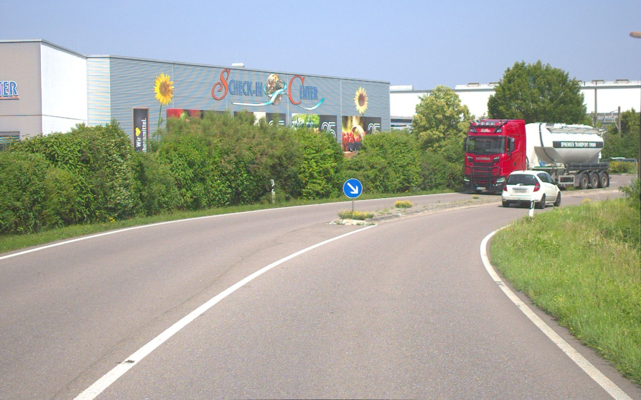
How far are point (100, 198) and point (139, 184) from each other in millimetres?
2789

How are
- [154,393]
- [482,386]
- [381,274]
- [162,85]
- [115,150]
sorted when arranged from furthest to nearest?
[162,85]
[115,150]
[381,274]
[482,386]
[154,393]

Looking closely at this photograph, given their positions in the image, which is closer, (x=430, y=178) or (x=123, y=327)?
(x=123, y=327)

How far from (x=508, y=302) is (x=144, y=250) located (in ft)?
31.0

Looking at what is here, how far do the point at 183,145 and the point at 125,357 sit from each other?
29257mm

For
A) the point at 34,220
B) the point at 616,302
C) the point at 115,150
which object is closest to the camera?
the point at 616,302

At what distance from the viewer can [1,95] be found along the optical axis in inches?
1898

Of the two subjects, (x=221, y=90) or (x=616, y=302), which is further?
(x=221, y=90)

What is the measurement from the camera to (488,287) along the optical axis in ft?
55.0

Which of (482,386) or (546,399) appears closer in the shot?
(546,399)

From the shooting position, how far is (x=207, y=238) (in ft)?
84.7

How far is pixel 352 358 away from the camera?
9.77m

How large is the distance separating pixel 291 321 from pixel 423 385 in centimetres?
372

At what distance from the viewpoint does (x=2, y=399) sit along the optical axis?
7635 millimetres

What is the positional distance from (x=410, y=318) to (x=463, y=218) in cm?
2677

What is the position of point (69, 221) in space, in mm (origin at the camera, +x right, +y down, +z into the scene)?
(-6021, 604, 27651)

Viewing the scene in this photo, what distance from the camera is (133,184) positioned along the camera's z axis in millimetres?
31870

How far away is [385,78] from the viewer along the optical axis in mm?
78209

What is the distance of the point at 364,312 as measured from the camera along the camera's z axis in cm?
1312

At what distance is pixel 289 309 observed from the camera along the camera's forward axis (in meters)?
13.2

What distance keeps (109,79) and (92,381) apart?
49.1 meters

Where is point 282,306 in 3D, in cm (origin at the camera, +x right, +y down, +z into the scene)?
(-43, 130, 1357)

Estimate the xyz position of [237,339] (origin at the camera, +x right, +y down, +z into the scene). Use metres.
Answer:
(-0.76, 1.34, 10.74)
